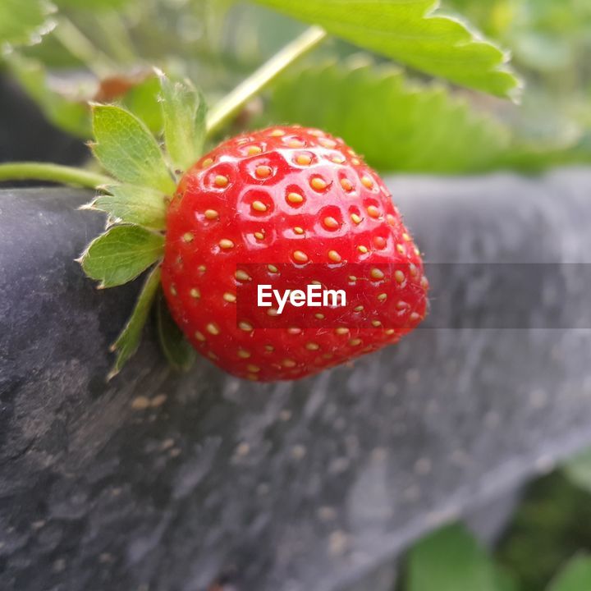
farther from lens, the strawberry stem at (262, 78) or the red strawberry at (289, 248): the strawberry stem
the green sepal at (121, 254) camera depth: 8 cm
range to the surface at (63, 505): 9 cm
